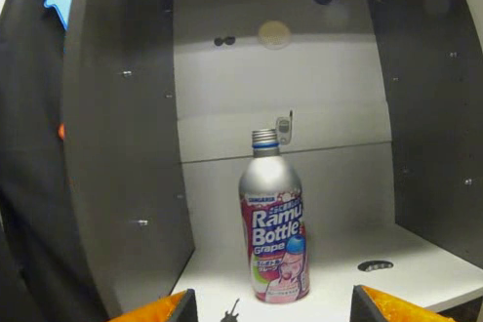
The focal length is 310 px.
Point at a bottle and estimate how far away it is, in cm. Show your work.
Position in the image: (270, 188)
Opposite edges: (243, 218), (301, 213)
Size in pixels = sqrt((301 - 243)^2 + (218 - 213)^2) = 58 px
True size ≈ 5.6 cm
Depth = focal length * true size / size in pixels = 310 * 5.6 / 58 = 29.9 cm
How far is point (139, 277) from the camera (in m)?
0.248
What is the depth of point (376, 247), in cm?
41.8
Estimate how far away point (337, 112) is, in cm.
50.1
